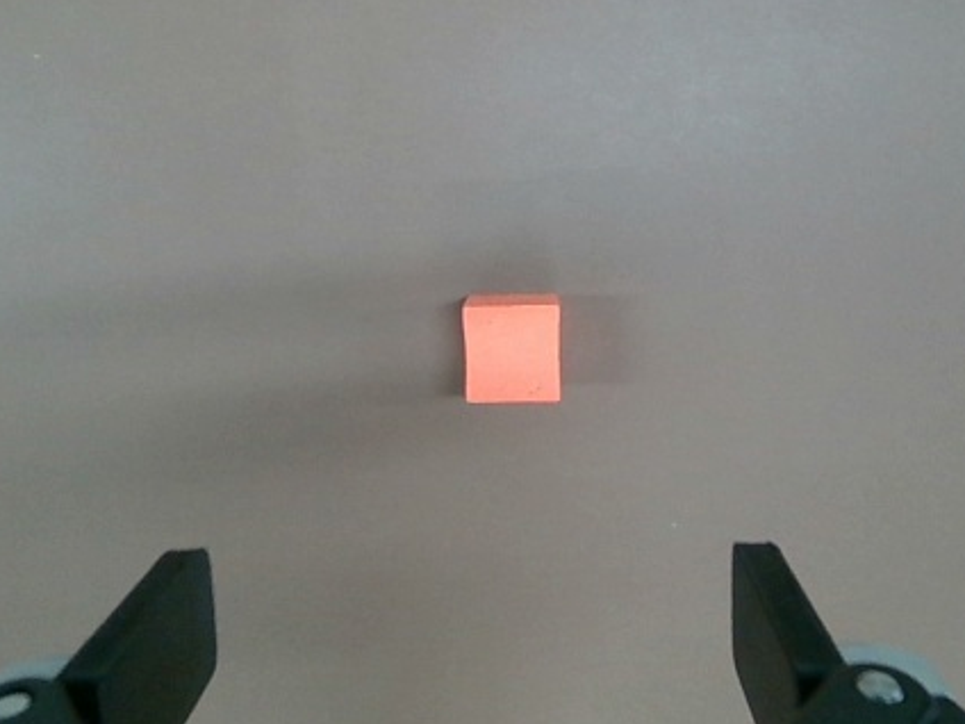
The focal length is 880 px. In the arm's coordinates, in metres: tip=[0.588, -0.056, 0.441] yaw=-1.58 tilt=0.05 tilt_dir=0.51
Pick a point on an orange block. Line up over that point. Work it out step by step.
Orange block: pixel (513, 328)
Going straight down, the gripper lands at: (526, 279)
Error right in the image ≈ -0.007 m
Error up in the image ≈ -0.024 m
Image right, in the arm's axes = (cos(yaw), sin(yaw)) = (cos(-1.58), sin(-1.58)) = (-0.009, -1.000)
Image up, in the arm's axes = (-sin(yaw), cos(yaw)) = (1.000, -0.009)
Move = error right * image right + error up * image up = -0.007 * (-0.009, -1.000) + (-0.024) * (1.000, -0.009) = (-0.024, 0.007) m
Target = tip + move = (0.588, -0.056) + (-0.024, 0.007) = (0.564, -0.049) m
Distance to move = sqrt((-0.024)^2 + 0.007^2) = 0.025 m
Lined up already (within 0.02 m)? 0.025 >= 0.02, so no
